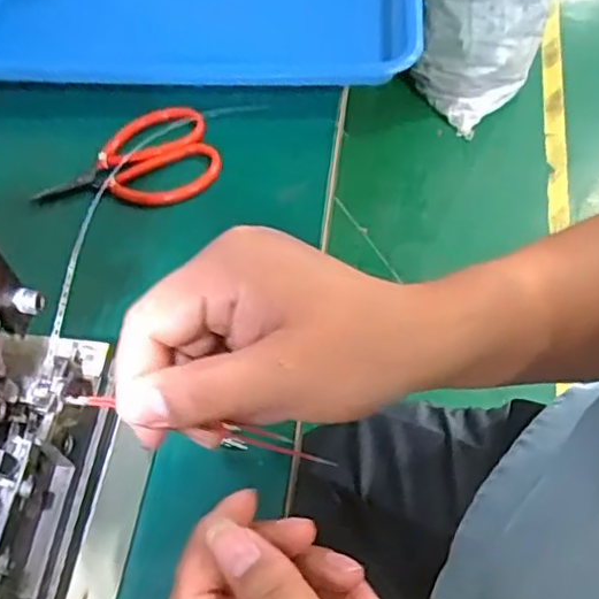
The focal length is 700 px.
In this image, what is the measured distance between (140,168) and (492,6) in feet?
3.449

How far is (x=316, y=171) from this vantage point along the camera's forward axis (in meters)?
0.466

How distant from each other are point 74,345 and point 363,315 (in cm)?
14.2

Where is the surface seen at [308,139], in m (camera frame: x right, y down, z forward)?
(0.008, -0.101, 0.483)

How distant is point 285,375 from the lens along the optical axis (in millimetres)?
245

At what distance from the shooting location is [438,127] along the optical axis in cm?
148.9

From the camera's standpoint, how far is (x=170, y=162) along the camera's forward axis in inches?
18.76

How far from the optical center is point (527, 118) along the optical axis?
1521mm

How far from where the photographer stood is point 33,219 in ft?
1.532

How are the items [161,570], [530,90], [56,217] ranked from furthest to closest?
1. [530,90]
2. [56,217]
3. [161,570]

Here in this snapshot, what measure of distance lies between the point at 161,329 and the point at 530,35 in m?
1.414

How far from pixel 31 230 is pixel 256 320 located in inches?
10.52

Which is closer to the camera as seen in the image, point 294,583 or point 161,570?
point 294,583

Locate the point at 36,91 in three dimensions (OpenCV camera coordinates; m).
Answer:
(-0.179, -0.138, 0.527)

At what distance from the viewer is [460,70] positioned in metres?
1.430

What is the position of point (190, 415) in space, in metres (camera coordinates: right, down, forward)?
(-0.038, 0.042, 0.247)

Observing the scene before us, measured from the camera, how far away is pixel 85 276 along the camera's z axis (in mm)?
437

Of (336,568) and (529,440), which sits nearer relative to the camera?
(336,568)

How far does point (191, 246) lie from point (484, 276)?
0.208m

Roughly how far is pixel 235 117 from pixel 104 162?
0.091m

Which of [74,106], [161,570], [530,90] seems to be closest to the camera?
[161,570]

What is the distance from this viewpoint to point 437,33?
53.63 inches

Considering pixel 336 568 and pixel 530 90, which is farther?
pixel 530 90
